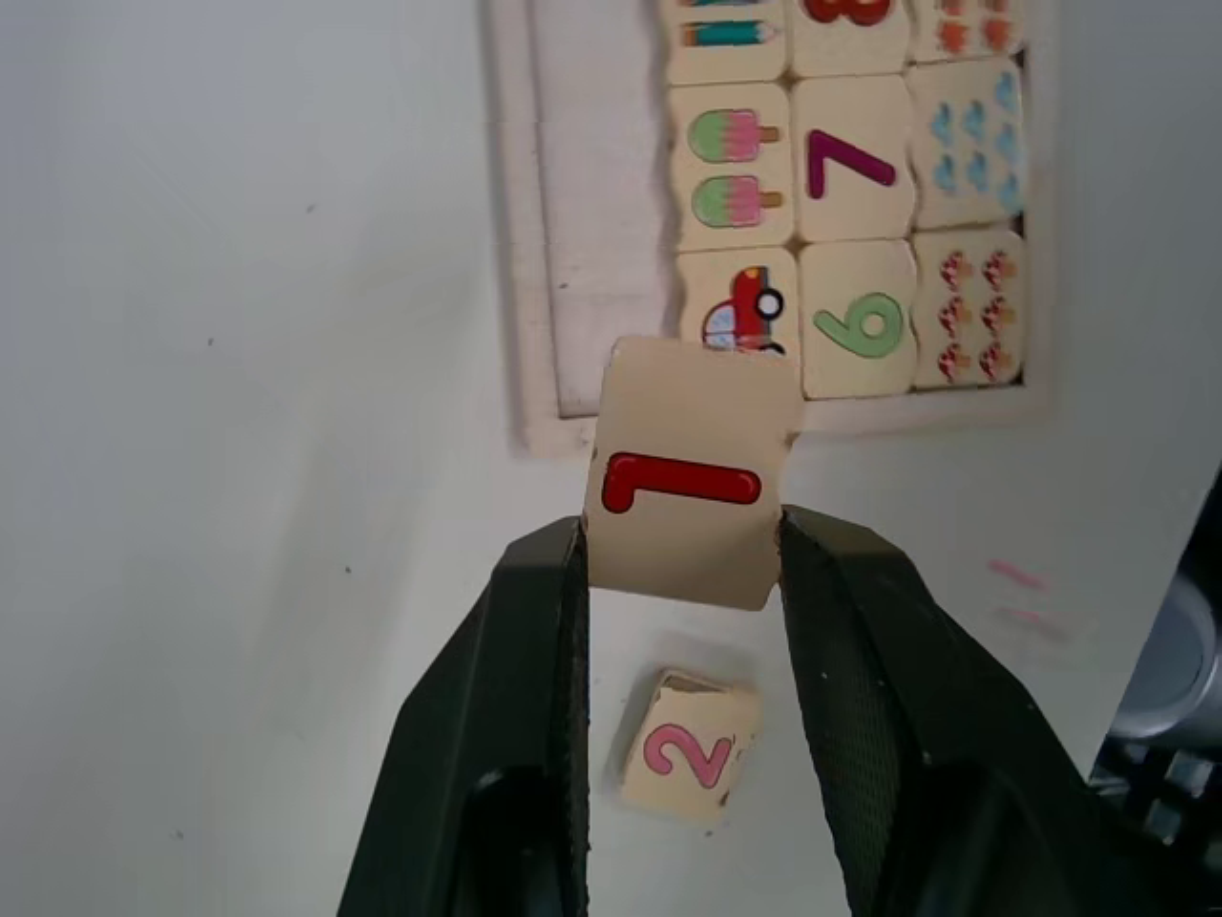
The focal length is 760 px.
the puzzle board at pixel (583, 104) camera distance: 16 cm
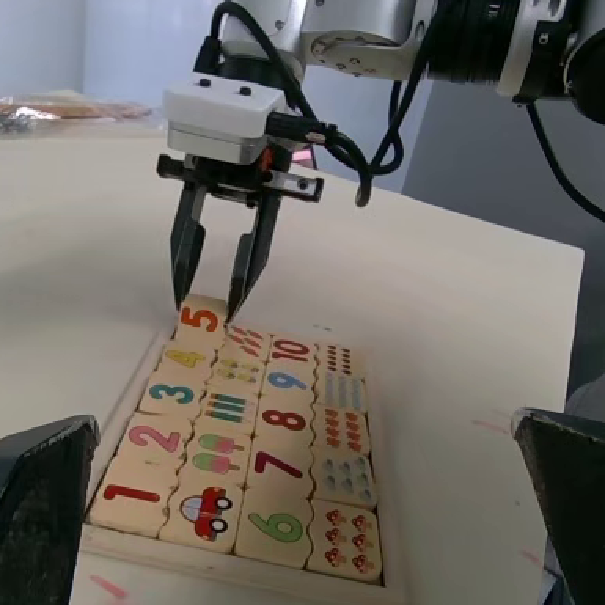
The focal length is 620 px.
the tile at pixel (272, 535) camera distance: 23 cm
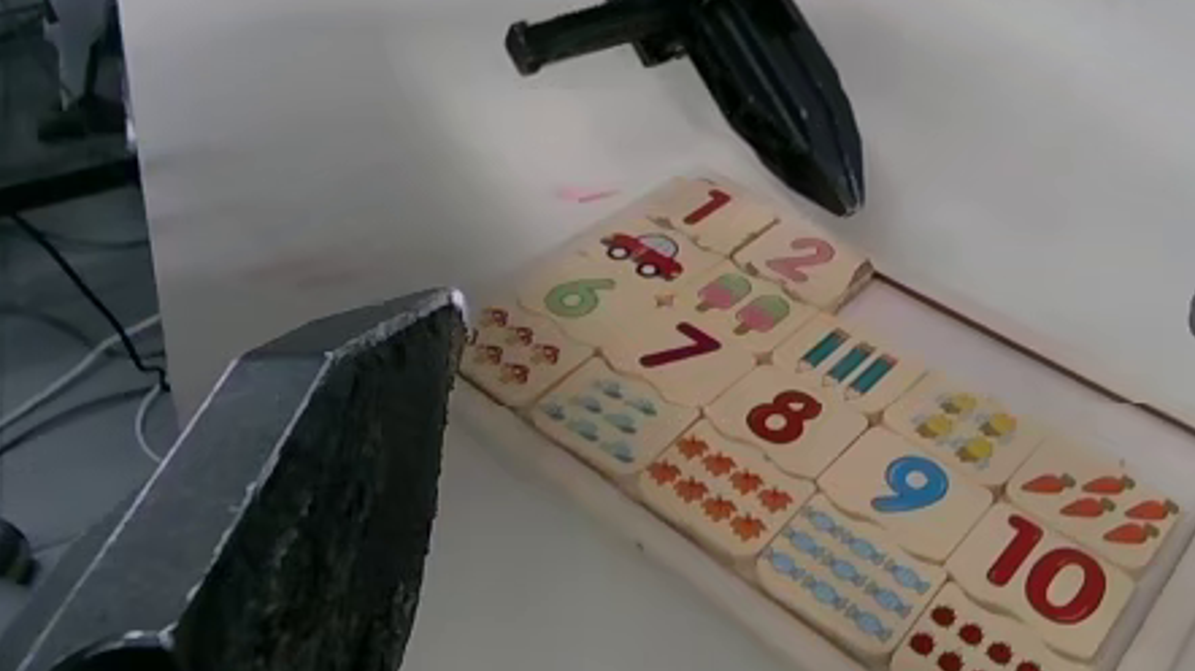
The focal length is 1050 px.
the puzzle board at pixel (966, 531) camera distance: 24 cm
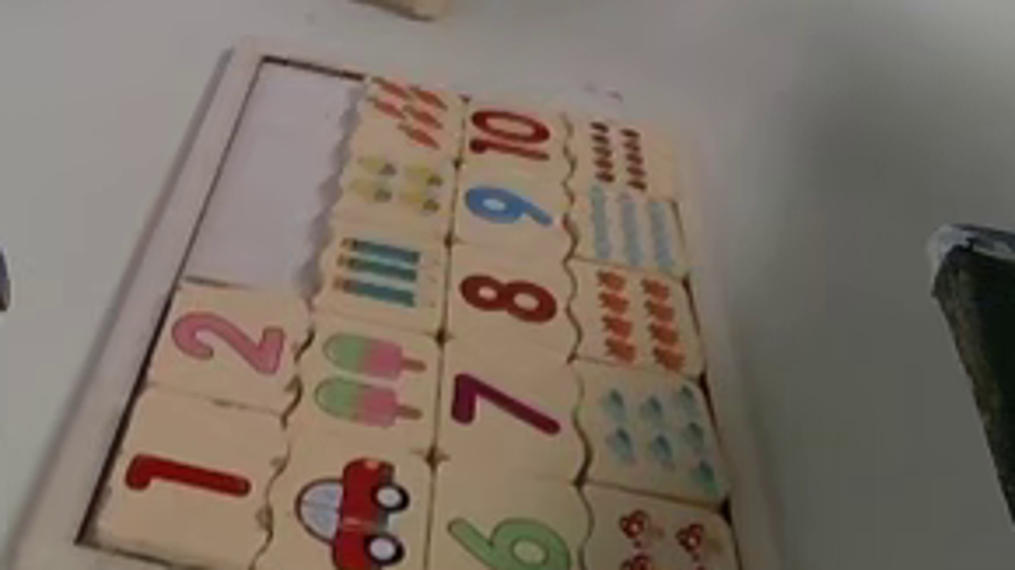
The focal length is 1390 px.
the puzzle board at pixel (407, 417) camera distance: 26 cm
